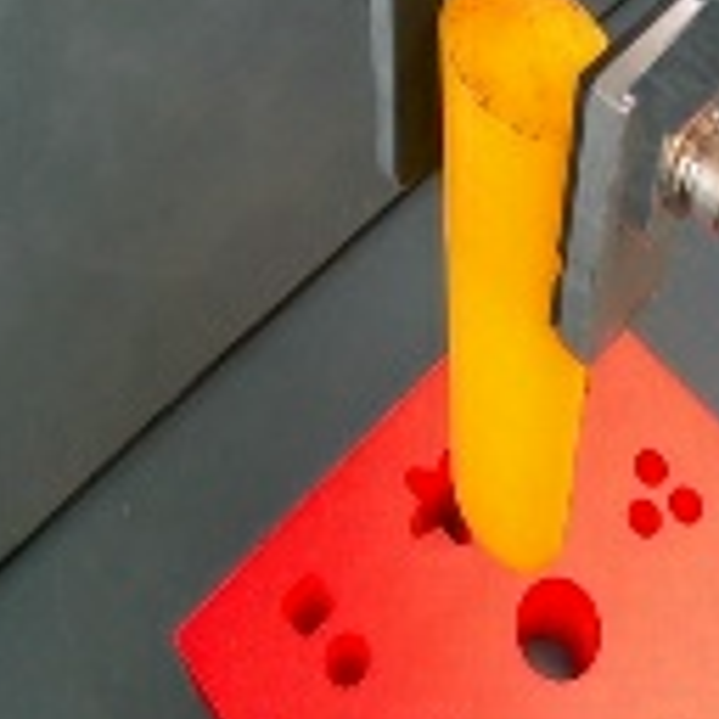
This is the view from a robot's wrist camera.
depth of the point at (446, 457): 39.3 cm
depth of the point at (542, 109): 14.1 cm
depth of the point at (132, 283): 45.3 cm
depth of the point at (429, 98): 15.7 cm
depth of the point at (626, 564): 36.4 cm
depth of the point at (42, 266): 43.4 cm
